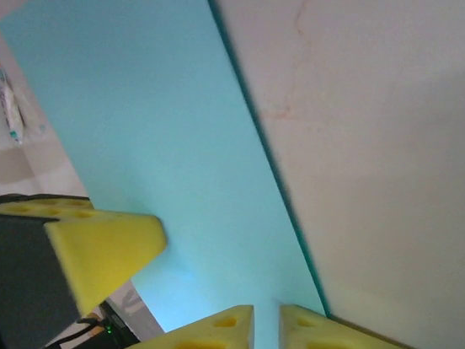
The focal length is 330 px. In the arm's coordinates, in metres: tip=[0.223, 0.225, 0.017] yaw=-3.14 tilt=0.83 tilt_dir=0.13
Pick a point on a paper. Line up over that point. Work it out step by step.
Paper: at (154, 143)
Going straight down, the gripper lands at: (285, 307)
Error right in the picture ~ -0.056 m
Error up in the picture ~ 0.036 m
Picture right, in the arm's axes = (cos(yaw), sin(yaw)) = (cos(-3.14), sin(-3.14)) = (-1.000, -0.002)
Picture up, in the arm's axes = (-sin(yaw), cos(yaw)) = (0.002, -1.000)
Move = error right * picture right + error up * picture up = -0.056 * (-1.000, -0.002) + 0.036 * (0.002, -1.000) = (0.056, -0.036) m
Target = tip + move = (0.223, 0.225) + (0.056, -0.036) = (0.279, 0.189) m
Length of the move = sqrt(0.056**2 + (-0.036)**2) = 0.067 m
Lined up to begin with (within 0.02 m)? 0.067 >= 0.02, so no
